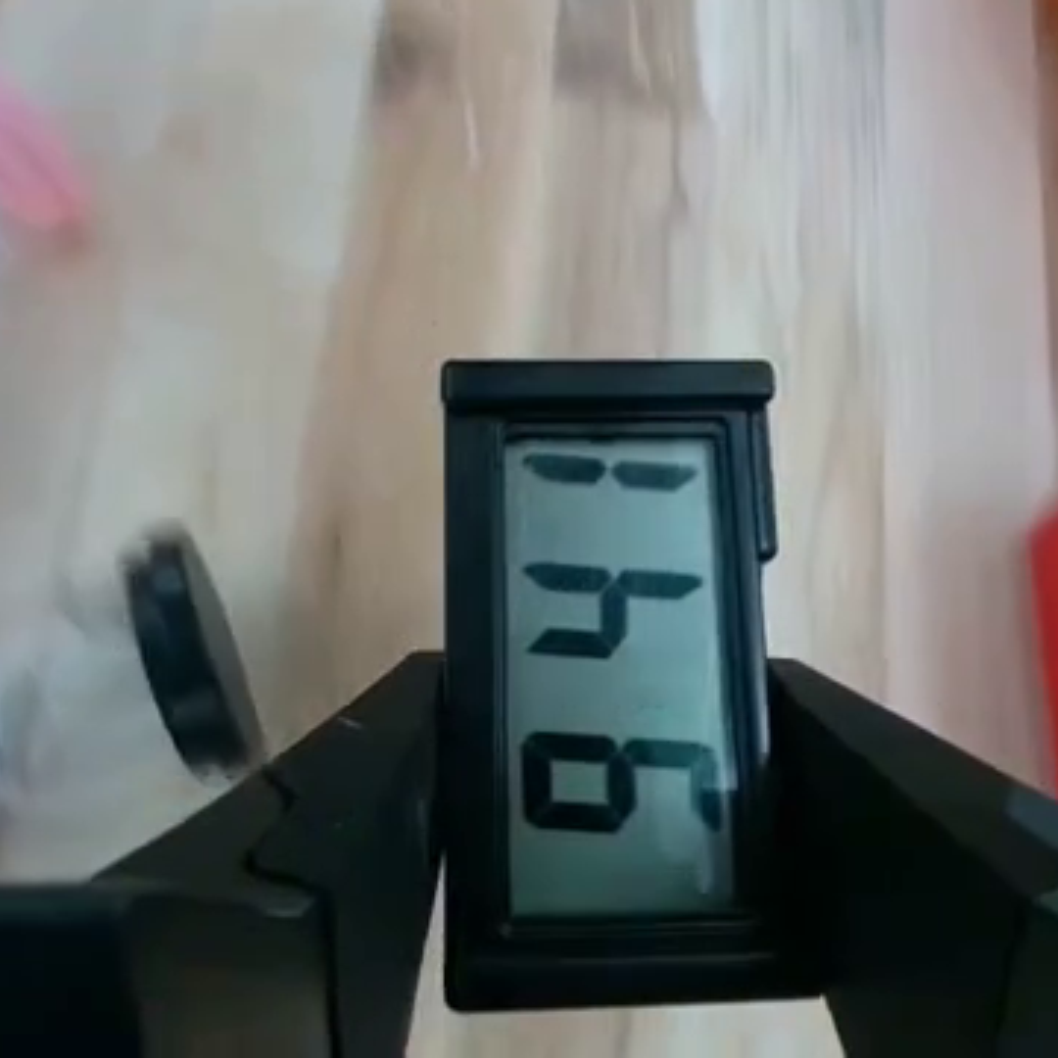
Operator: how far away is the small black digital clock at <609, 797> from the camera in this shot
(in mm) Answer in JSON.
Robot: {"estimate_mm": 90}
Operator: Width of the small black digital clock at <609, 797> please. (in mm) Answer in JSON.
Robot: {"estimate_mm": 31}
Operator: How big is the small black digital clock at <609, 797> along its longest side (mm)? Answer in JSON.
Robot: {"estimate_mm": 61}
